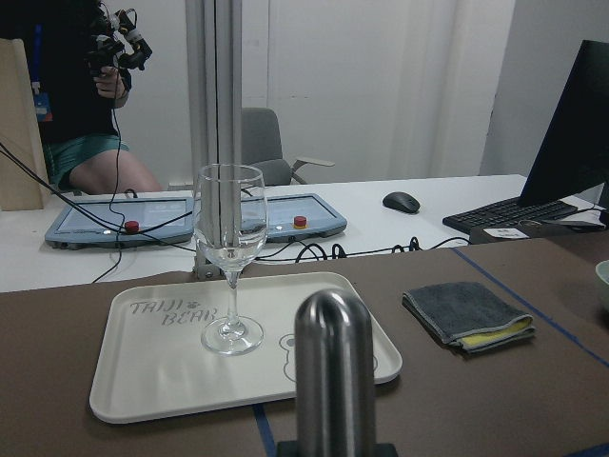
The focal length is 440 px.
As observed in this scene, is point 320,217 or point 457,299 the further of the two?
point 320,217

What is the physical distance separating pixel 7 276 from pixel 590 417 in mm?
904

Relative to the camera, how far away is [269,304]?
573 mm

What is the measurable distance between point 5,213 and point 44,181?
11.6 centimetres

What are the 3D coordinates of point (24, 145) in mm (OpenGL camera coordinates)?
(-662, 203, -1040)

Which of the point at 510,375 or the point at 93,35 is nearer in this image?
the point at 510,375

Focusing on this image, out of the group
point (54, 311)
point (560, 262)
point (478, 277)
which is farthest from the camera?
point (560, 262)

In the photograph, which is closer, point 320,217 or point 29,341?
point 29,341

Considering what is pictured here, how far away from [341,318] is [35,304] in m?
0.544

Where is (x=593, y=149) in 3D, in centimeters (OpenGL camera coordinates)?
(60.9, 17.4, -93.2)

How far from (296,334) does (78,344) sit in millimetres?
433

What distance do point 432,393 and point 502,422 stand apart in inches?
2.62

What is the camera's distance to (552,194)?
93.9 cm

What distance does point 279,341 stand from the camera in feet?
1.654

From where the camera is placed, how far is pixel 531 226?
1002 millimetres

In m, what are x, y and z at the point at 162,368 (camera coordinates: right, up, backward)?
(-0.145, -0.140, -0.451)

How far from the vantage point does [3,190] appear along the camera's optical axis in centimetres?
105.6

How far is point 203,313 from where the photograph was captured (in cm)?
54.5

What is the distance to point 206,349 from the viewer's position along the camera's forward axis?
483mm

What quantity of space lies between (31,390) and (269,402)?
8.83 inches

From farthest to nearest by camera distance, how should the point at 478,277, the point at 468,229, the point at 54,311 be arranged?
the point at 468,229 → the point at 478,277 → the point at 54,311

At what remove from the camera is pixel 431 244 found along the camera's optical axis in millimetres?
1041

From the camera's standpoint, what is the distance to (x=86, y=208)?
106.1cm
